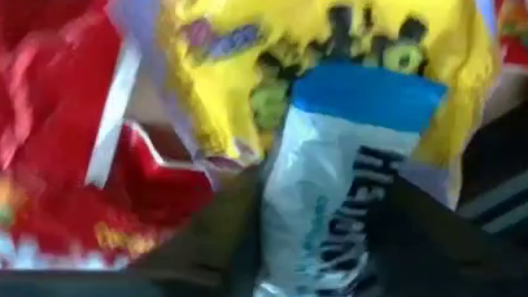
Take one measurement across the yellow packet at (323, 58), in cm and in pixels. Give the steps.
Real span ≈ 7.1 cm
Opposite edges: (162, 80), (492, 37)
Span in pixels = √((492 − 162)² + (80 − 37)²) = 333 px
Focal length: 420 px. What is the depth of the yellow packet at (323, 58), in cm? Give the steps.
Distance from the camera = focal length × real span ÷ span in pixels = 420 × 7.1 ÷ 333 = 9.0 cm
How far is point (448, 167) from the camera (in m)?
0.097
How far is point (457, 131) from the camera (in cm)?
9.6
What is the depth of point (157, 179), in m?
0.105
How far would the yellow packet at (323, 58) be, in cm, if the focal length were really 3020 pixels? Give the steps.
Distance from the camera = focal length × real span ÷ span in pixels = 3020 × 7.1 ÷ 333 = 64.4 cm
